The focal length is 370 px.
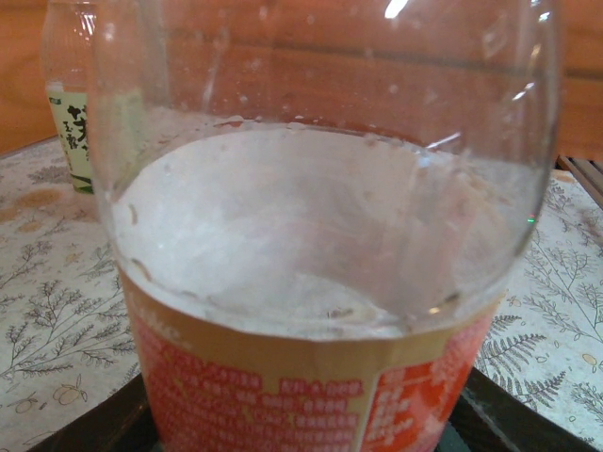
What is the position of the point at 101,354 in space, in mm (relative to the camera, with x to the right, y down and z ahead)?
(-120, 77, 218)

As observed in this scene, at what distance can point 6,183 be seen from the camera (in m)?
0.392

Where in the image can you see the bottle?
(311, 377)

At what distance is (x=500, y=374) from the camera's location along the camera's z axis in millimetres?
224

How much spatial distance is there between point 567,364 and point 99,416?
273 millimetres

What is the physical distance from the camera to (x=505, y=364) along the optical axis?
230mm

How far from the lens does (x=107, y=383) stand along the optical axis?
0.202 metres

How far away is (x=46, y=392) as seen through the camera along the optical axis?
0.195m

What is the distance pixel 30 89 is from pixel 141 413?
616mm

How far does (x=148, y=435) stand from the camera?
66 mm

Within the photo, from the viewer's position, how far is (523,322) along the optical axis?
0.263 m

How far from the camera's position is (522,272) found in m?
0.315

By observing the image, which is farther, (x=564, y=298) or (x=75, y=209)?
(x=75, y=209)

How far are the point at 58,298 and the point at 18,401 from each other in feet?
0.256

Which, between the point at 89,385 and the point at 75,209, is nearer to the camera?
the point at 89,385

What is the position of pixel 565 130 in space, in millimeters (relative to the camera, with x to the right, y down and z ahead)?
(405, -146, 558)

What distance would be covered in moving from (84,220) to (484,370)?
0.349 m

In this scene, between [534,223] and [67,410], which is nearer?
[67,410]
